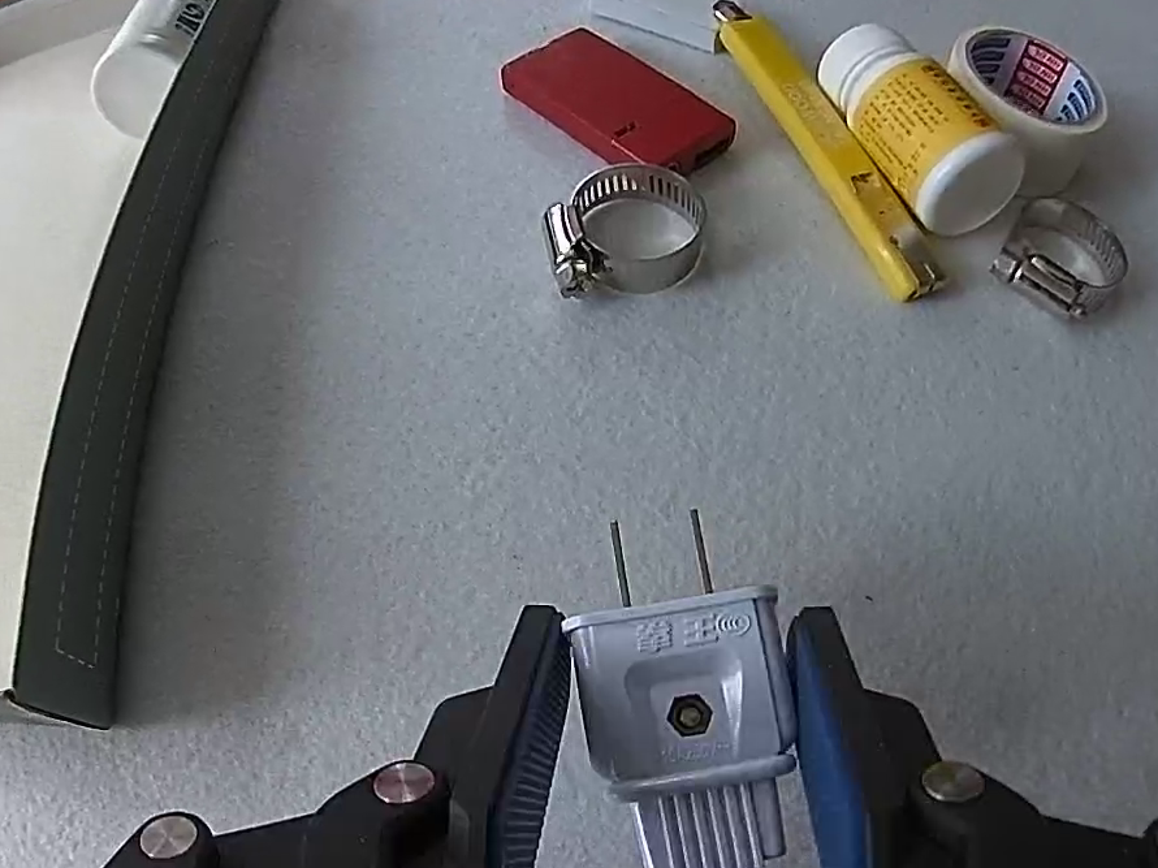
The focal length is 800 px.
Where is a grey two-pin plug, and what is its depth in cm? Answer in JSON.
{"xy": [683, 685], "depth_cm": 10.8}
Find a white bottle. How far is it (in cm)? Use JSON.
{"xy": [134, 74], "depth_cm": 18.2}
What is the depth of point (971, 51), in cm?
21.5
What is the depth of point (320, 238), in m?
0.20
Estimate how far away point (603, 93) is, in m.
0.22
